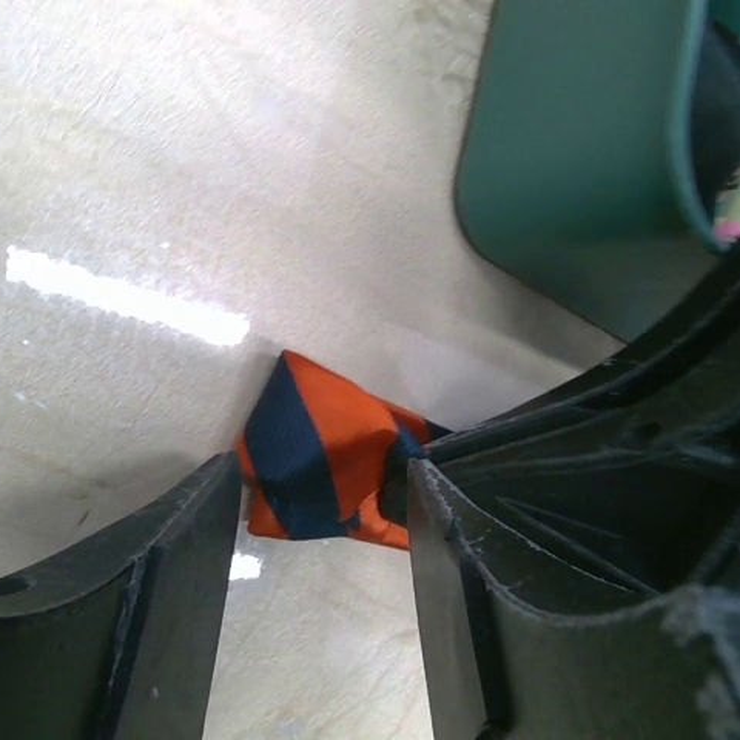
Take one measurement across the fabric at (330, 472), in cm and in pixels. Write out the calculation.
Real size ≈ 4.3 cm
Edge pixels: (307, 538), (360, 388)
Size in the image = √((360 − 307)² + (538 − 388)²) = 159 px
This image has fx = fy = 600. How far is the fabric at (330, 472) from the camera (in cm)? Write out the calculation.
Depth = focal length × real size ÷ size in the image = 600 × 4.3 ÷ 159 = 16.2 cm
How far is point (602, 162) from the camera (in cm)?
16.1
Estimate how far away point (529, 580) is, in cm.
7.8
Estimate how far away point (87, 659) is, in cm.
6.2
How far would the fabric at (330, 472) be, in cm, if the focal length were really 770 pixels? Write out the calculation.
Depth = focal length × real size ÷ size in the image = 770 × 4.3 ÷ 159 = 20.8 cm
